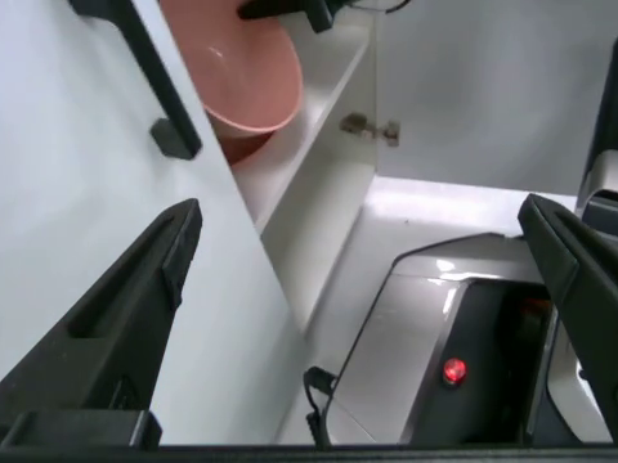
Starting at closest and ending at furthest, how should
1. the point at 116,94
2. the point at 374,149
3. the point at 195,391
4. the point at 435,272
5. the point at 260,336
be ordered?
the point at 116,94 → the point at 195,391 → the point at 260,336 → the point at 435,272 → the point at 374,149

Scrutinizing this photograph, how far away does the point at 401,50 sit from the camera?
57.0 centimetres

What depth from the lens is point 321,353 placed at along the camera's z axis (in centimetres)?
70.6

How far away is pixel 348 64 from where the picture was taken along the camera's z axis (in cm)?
51.8

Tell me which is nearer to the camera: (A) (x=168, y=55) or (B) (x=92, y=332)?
(B) (x=92, y=332)

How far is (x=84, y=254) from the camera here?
0.197m

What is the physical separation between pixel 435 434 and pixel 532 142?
0.457 m

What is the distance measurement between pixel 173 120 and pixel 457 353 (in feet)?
1.357

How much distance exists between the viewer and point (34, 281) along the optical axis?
175 millimetres

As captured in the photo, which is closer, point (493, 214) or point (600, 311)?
point (600, 311)

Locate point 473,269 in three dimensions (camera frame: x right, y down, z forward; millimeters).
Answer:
(209, 49, 525)

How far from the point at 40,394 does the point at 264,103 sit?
1.262 ft

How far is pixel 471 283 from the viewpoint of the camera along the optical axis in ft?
1.706

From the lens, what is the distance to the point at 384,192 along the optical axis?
0.886m

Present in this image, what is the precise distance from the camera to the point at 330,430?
45.7 centimetres

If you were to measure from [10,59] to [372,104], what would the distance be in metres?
0.560

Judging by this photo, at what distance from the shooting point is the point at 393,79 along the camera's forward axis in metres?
0.610

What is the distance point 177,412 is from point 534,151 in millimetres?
625

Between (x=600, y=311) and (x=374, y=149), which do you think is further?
(x=374, y=149)

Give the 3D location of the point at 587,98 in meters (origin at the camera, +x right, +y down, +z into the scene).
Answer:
(0.380, -0.182, 0.552)

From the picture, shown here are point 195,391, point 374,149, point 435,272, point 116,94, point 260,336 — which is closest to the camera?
point 116,94

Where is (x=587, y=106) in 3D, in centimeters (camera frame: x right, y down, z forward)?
(38.6, -17.4, 56.2)
